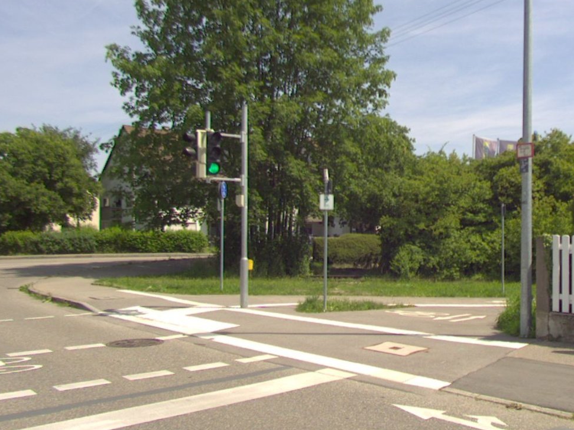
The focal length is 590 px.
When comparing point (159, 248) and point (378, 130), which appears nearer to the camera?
point (378, 130)

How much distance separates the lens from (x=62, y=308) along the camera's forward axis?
1403cm

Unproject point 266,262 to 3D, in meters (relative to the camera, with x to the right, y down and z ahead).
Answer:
(-0.73, 1.80, 23.40)

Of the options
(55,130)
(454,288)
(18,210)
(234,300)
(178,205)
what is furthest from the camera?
(55,130)

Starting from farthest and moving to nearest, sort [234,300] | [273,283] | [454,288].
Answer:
[273,283]
[454,288]
[234,300]

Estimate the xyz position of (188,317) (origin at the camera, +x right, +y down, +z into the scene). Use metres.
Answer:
(-1.76, 1.86, 11.40)

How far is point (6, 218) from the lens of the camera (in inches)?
1803

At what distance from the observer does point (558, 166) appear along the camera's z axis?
22.1 meters

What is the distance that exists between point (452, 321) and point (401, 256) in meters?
11.6

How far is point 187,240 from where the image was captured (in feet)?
152

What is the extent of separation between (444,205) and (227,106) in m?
9.64

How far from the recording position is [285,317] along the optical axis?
10725 mm

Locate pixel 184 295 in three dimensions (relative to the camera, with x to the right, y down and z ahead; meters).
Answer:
(-2.53, 2.01, 15.69)

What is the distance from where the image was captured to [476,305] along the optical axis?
14124mm

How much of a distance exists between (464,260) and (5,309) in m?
14.7

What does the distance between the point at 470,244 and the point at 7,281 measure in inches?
659

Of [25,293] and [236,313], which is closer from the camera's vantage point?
[236,313]

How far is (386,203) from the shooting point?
23513 millimetres

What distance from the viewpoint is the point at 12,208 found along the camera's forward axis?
46.1 m

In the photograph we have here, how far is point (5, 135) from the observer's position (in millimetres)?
49439

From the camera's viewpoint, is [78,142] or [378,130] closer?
[378,130]

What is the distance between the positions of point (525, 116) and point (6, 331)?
8.88m

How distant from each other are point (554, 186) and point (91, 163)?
4863 centimetres
